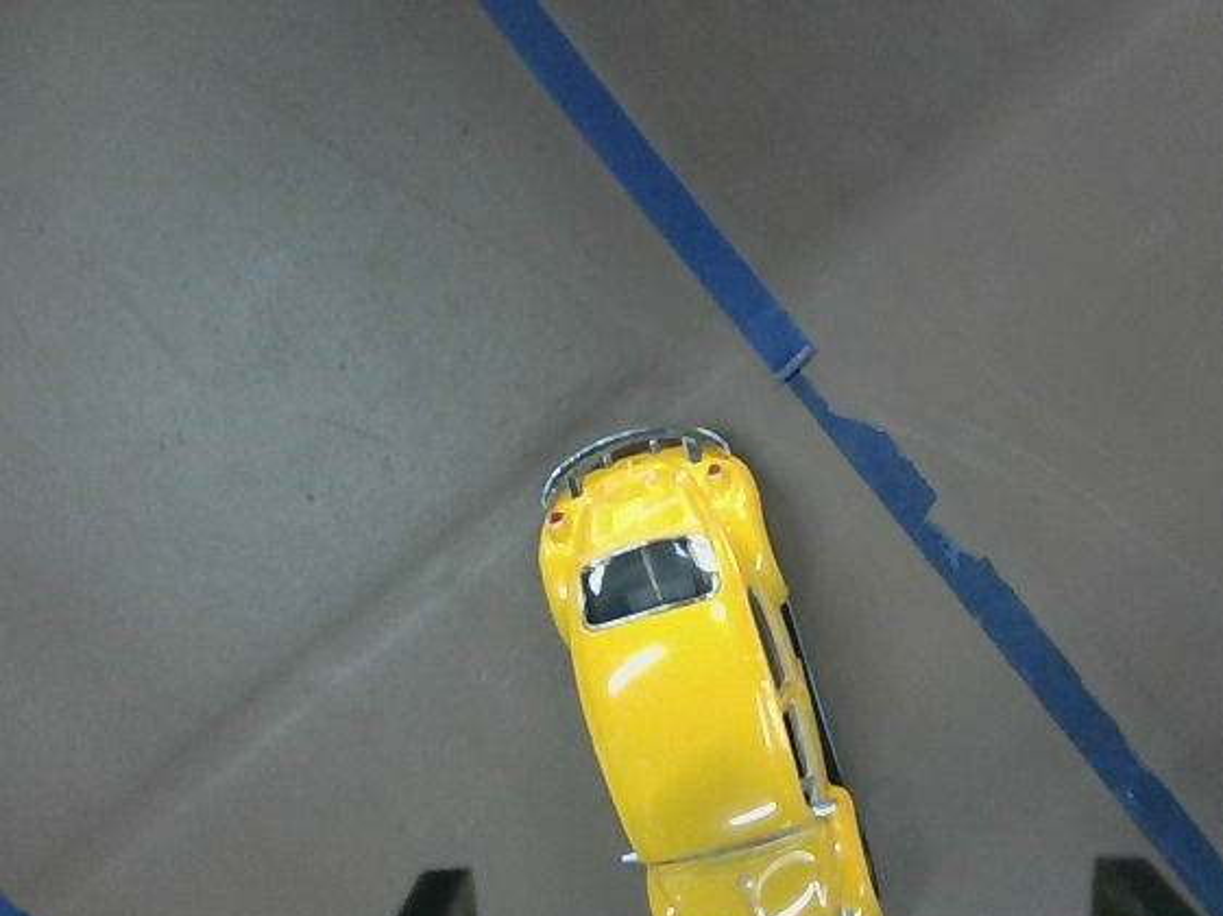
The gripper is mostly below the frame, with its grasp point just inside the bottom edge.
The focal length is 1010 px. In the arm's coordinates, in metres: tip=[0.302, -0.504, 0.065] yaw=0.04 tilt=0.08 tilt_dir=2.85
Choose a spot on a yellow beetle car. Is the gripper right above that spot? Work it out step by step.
Yellow beetle car: at (661, 572)
Spot straight below the gripper: (777, 815)
Offset right in the picture ≈ -0.021 m
Offset up in the picture ≈ 0.046 m
Picture right, in the arm's axes = (cos(yaw), sin(yaw)) = (cos(0.04), sin(0.04)) = (0.999, 0.040)
Picture up, in the arm's axes = (-sin(yaw), cos(yaw)) = (-0.040, 0.999)
Move = offset right · picture right + offset up · picture up = -0.021 · (0.999, 0.040) + 0.046 · (-0.040, 0.999) = (-0.023, 0.045) m
New position = tip + move = (0.302, -0.504) + (-0.023, 0.045) = (0.279, -0.459) m
Distance to move = √((-0.023)² + 0.045²) = 0.051 m
Lined up (within 0.02 m)? 0.051 ≥ 0.02, so no
